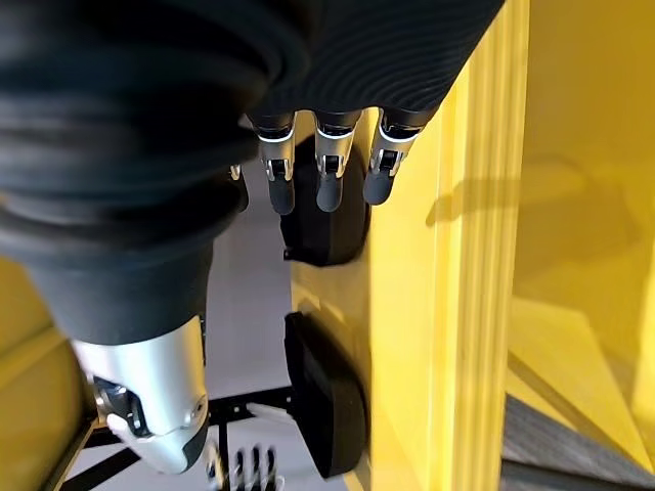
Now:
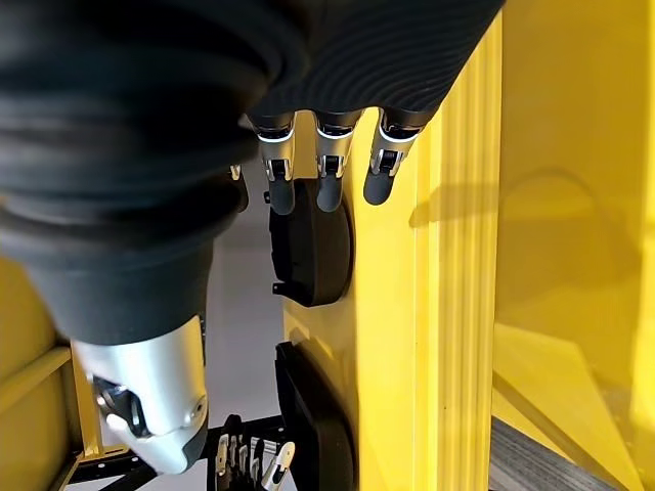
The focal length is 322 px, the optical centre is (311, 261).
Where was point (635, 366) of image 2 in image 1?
[643, 335]
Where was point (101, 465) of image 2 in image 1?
hidden
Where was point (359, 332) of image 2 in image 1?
[374, 294]
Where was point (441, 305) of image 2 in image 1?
[465, 253]
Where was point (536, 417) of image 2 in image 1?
[541, 388]
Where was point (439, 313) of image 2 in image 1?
[463, 262]
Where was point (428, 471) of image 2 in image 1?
[446, 417]
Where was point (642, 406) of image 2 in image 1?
[648, 374]
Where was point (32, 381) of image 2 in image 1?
[47, 346]
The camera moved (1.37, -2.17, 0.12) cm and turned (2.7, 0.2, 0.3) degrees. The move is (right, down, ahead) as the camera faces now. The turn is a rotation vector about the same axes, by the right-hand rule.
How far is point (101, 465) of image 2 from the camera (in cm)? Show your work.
In image 1: hidden, so can't triangulate
Estimated depth ≈ 57.7 cm
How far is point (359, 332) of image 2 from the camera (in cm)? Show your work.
In image 1: (374, 294)
Lens distortion: small
Without the rotation = (374, 294) rotated by (-2.7, -0.2, -0.3) degrees = (373, 309)
Parallax in y = 309 − 332 = -23 px
Pixels from centre = 309 − 261 = 48 px
Depth = (focal length × move down − pixels from centre × move ahead) ÷ parallax = (322 × (-2.17) − 48 × 0.12) ÷ (-23) = (-698.74 − 5.76) ÷ (-23) = -704.5 ÷ (-23) = 30.6 cm
